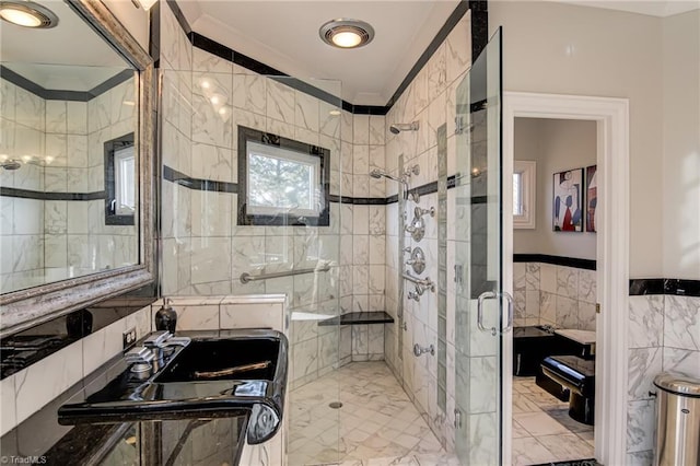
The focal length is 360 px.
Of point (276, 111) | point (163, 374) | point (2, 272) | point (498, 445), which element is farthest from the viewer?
point (276, 111)

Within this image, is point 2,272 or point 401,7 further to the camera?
point 401,7

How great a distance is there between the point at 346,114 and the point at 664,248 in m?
2.82

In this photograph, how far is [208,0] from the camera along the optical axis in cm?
221

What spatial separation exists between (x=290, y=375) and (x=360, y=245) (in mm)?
1736

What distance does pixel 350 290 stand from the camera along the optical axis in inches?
152

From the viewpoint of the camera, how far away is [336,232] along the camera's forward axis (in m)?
2.81

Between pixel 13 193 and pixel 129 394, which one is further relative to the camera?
pixel 129 394

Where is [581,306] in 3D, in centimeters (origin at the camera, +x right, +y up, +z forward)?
(211, -67, 327)

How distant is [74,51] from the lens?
3.55 feet

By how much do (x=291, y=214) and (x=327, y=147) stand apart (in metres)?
0.58

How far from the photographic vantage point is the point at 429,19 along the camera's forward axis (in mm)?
2422

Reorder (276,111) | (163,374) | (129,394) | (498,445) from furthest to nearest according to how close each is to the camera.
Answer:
(276,111) > (498,445) > (163,374) > (129,394)

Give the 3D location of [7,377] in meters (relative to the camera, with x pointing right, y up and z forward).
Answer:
(-0.74, -0.31, 0.77)

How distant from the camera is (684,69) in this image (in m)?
2.09

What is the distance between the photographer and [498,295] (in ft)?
5.29

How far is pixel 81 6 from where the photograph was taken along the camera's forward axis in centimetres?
105

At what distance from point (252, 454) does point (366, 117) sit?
3.43m

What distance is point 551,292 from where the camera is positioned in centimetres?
365

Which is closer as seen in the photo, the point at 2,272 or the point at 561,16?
the point at 2,272

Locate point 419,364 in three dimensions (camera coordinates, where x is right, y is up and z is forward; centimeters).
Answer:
(54, -103, 279)

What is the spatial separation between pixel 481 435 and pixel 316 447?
3.28 ft

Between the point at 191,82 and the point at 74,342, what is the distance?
176 centimetres
